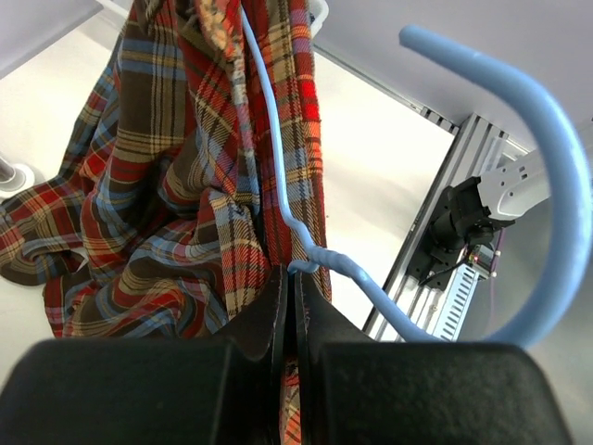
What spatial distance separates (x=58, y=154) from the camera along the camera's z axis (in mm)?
557

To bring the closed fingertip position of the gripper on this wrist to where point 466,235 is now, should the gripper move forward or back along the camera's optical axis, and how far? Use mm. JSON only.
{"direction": "forward", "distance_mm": 380}

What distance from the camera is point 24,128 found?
0.56 meters

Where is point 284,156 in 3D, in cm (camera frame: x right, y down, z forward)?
(-0.5, -2.9, 14.9)

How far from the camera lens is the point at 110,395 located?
31mm

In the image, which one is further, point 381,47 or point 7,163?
point 381,47

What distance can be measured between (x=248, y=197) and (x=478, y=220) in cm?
44.0

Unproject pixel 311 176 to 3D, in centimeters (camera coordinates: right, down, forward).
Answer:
(0.6, -2.0, 14.6)

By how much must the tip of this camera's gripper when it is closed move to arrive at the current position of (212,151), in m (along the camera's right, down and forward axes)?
(-0.035, -0.051, 0.007)

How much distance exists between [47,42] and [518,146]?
0.94m

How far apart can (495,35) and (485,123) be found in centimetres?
19.0

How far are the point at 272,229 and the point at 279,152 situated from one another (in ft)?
0.10

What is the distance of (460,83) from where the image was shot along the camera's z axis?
2.416 feet

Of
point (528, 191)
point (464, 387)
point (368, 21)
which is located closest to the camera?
point (464, 387)

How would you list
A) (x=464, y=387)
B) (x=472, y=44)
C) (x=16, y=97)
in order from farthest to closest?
1. (x=472, y=44)
2. (x=16, y=97)
3. (x=464, y=387)

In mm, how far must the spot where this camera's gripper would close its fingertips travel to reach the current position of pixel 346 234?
463

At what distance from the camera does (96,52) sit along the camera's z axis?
0.64 m

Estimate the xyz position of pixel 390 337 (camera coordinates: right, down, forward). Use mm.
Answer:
(19, 23, 75)

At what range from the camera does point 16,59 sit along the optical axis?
60.6 cm

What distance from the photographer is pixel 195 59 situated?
15.3cm

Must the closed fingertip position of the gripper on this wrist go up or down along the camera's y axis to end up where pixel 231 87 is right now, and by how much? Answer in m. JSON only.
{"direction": "up", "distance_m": 0.076}

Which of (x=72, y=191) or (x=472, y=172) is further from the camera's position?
(x=472, y=172)

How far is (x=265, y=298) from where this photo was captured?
0.357 feet

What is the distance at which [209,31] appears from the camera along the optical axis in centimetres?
13.7

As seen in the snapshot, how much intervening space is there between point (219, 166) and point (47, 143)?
1.805 feet

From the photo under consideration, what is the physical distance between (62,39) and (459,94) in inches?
30.38

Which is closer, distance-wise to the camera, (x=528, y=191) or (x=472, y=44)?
(x=528, y=191)
